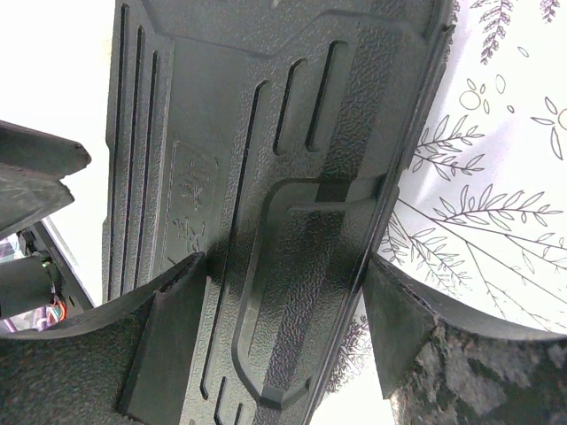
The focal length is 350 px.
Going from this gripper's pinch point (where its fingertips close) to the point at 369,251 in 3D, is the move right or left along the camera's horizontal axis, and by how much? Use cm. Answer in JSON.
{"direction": "right", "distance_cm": 3.0}

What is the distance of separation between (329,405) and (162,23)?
0.210 m

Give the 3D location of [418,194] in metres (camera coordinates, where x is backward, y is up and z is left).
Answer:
(-0.149, 0.010, -0.057)

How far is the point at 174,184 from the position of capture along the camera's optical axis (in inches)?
5.82

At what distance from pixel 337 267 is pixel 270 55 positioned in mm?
71

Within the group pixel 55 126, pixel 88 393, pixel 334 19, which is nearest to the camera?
pixel 88 393

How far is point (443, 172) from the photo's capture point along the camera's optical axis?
14.1 cm

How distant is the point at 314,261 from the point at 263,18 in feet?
0.253

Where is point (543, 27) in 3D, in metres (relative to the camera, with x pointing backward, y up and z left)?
(-0.114, 0.063, -0.085)

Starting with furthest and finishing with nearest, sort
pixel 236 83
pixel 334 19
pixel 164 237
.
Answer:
pixel 164 237 > pixel 236 83 > pixel 334 19

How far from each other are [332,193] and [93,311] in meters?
0.072

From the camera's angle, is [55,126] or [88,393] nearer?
[88,393]

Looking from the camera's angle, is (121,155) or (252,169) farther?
(121,155)

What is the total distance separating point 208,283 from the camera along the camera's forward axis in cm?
14.5

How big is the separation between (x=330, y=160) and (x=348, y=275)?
0.043m

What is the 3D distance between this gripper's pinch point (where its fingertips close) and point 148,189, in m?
0.071

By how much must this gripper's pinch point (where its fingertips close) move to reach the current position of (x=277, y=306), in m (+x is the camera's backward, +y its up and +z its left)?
(0.026, -0.014, 0.002)

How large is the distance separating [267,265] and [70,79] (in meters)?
0.296

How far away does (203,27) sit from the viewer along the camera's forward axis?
0.120 meters

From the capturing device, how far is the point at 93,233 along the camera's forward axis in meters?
0.335

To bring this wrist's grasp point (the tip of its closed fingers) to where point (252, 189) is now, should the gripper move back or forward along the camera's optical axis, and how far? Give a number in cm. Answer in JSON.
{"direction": "back", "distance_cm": 2.9}

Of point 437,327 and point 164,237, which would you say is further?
point 164,237

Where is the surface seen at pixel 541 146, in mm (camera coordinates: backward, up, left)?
(-120, 25, -90)

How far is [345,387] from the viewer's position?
0.191m

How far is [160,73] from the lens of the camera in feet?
0.452

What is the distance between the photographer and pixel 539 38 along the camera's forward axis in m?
0.115

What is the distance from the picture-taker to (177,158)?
0.143m
